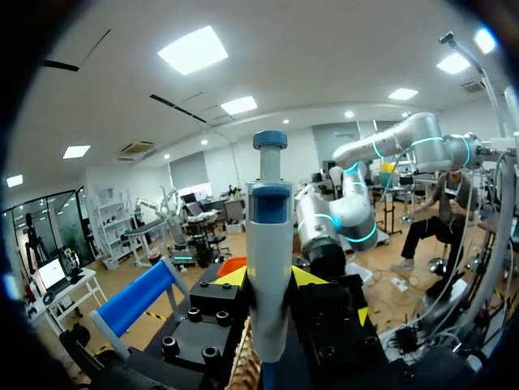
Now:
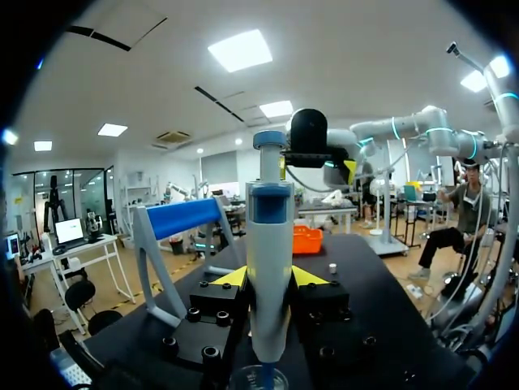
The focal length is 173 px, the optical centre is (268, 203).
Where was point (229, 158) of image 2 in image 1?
[197, 159]
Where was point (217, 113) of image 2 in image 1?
[178, 118]
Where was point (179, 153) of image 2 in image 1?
[146, 162]
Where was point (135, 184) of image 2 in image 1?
[107, 202]
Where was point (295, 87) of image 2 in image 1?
[256, 81]
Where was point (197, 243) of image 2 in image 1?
[175, 256]
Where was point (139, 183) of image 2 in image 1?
[110, 200]
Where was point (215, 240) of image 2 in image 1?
[192, 250]
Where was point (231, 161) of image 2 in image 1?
[200, 162]
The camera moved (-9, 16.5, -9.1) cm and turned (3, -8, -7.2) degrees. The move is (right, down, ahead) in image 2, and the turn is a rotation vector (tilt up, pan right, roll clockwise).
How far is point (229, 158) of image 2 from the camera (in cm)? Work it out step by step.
Match in image 1: (197, 159)
Lens distortion: too large to triangulate
Depth ≈ 598.9 cm
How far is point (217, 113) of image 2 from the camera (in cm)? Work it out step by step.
Match in image 1: (178, 118)
Lens distortion: too large to triangulate
Depth ≈ 296.6 cm
